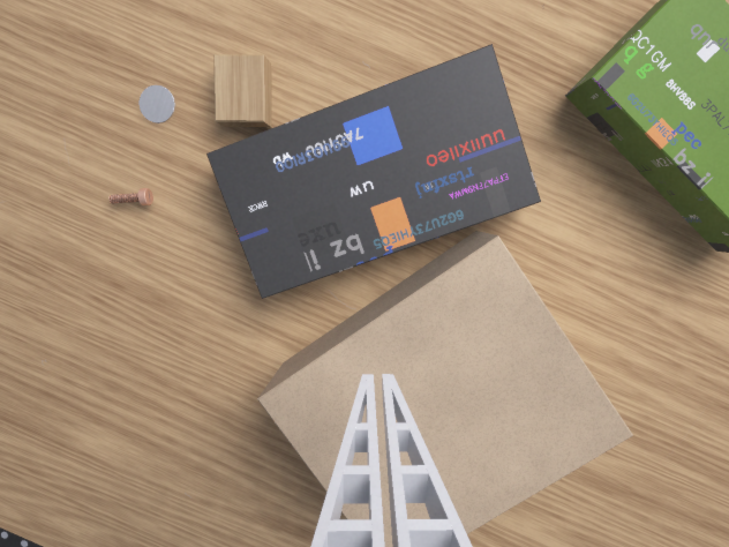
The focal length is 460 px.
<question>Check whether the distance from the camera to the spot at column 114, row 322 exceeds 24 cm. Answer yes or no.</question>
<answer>yes</answer>
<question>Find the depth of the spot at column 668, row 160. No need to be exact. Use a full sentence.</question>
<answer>The depth of the spot at column 668, row 160 is 26 cm.</answer>
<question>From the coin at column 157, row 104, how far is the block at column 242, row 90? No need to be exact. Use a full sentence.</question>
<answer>The 3D distance between the coin at column 157, row 104 and the block at column 242, row 90 comes to 7 cm.</answer>
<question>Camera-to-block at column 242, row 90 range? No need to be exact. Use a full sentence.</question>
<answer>The distance between the lens and the block at column 242, row 90 is 29 cm.</answer>
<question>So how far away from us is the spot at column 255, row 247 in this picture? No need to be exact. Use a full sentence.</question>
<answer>From the look of it, the spot at column 255, row 247 is 28 cm from the camera.</answer>
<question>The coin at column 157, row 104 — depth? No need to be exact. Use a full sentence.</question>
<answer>The distance from the camera to the coin at column 157, row 104 comes out to 31 cm.</answer>
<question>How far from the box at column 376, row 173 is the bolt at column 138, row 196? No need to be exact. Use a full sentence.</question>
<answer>The vector from the bolt at column 138, row 196 to the box at column 376, row 173 has a length of 16 cm.</answer>
